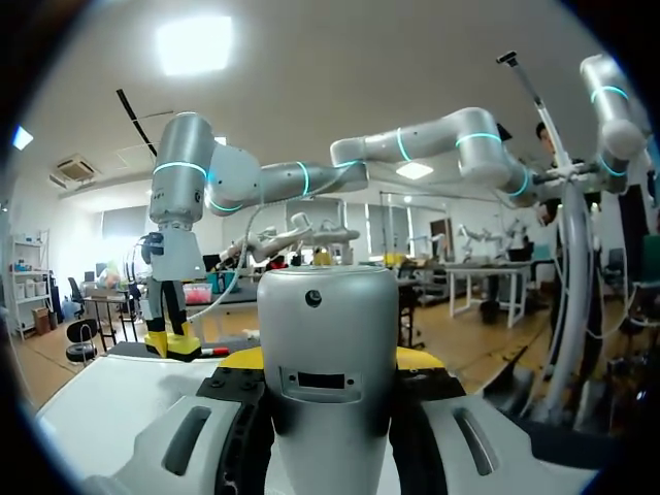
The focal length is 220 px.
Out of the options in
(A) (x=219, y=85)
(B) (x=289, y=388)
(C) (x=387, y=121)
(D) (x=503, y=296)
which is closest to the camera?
(B) (x=289, y=388)

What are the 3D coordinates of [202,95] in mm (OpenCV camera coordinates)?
(-1328, -1603, 1440)

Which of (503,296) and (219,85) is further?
(503,296)

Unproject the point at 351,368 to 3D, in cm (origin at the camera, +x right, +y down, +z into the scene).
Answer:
(0.5, 3.6, 6.3)

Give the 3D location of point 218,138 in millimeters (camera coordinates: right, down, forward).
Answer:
(-1567, -1561, 2321)

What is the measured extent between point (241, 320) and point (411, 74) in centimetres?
383.9

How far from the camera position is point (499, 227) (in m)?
3.001

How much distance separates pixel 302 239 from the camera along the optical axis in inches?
55.29

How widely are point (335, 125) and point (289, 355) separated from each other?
2914mm

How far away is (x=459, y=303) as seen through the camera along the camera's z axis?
3423 millimetres

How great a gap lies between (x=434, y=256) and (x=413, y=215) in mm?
1108

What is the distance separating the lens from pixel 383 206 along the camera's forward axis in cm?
476.5

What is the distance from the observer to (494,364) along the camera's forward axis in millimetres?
1315

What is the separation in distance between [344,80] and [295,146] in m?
1.487

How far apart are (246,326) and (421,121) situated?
3613mm

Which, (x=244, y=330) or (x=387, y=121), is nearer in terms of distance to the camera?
(x=387, y=121)

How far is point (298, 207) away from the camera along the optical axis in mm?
4714

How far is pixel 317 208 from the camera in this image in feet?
15.748

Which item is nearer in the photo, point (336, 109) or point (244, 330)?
point (336, 109)

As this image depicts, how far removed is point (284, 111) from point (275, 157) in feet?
3.875

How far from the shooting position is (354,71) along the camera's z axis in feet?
4.863

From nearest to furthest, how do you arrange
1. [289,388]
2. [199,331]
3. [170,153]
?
[289,388] < [170,153] < [199,331]

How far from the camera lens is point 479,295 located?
11.329 feet
